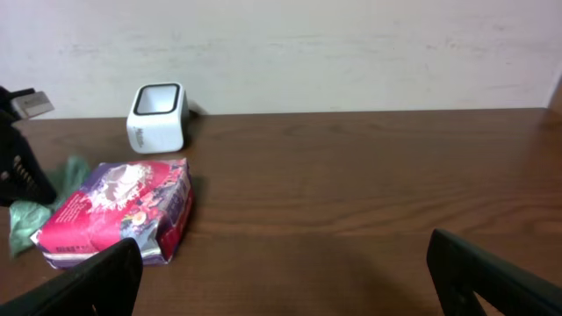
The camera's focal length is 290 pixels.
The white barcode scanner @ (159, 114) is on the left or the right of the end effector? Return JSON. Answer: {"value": "left"}
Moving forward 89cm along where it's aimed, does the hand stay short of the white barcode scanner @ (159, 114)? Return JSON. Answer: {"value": false}
